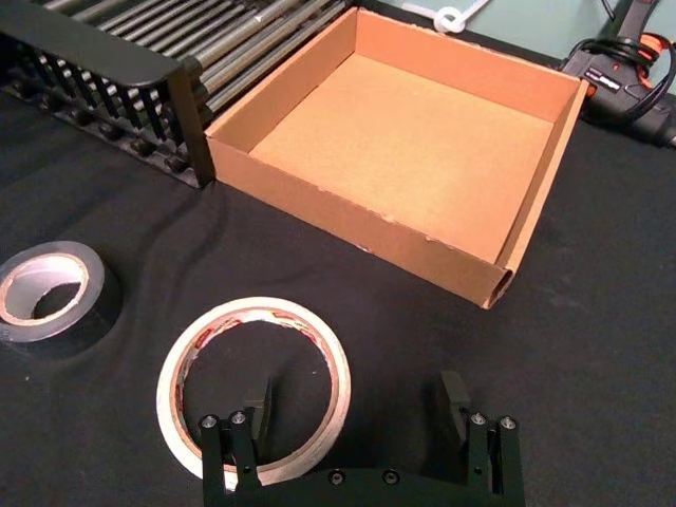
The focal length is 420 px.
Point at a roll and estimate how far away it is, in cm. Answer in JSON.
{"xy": [64, 264], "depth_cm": 22.1}
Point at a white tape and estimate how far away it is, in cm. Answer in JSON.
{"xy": [273, 311], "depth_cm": 22.6}
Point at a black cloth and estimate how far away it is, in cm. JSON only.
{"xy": [571, 356], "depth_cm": 22.3}
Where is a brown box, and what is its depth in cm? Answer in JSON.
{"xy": [414, 142], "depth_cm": 31.6}
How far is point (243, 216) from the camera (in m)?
0.270
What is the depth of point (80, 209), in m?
0.270
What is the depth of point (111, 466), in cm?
18.5
